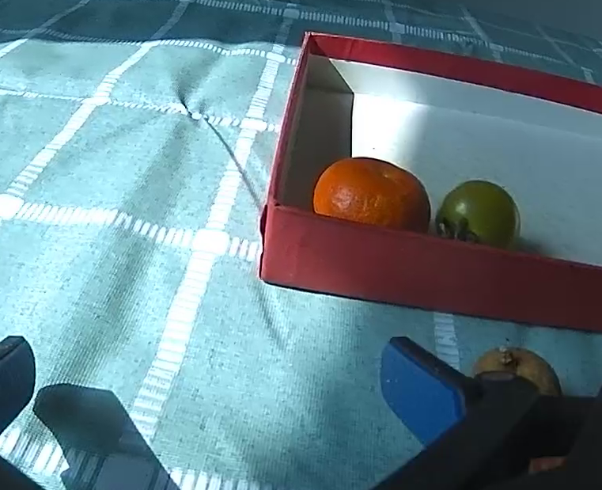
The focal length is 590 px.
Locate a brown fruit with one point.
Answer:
(518, 370)

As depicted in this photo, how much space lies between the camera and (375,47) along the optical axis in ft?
1.118

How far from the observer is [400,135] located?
1.035ft

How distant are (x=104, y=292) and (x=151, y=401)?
0.159ft

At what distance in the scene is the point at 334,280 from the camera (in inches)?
8.11

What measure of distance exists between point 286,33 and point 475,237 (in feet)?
0.930

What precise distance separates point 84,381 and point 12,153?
0.145 m

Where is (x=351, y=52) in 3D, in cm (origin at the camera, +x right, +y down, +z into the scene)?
(3.3, -11.5, 34.2)

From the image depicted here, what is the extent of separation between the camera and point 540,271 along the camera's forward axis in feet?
0.631

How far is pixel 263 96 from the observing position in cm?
33.6

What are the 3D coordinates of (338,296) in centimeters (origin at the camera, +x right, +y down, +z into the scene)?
(1.4, 1.8, 21.1)

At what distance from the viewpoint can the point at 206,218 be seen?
0.236 meters

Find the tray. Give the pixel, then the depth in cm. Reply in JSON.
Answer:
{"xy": [524, 289], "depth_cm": 19.9}

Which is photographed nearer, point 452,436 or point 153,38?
point 452,436

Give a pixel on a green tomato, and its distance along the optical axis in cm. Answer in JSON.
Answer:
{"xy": [477, 213], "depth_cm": 21.4}

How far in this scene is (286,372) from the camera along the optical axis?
181mm

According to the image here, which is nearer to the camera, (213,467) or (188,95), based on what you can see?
(213,467)

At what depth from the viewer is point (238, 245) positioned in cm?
22.5

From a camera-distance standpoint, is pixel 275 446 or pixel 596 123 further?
pixel 596 123

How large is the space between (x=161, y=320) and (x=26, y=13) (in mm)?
365
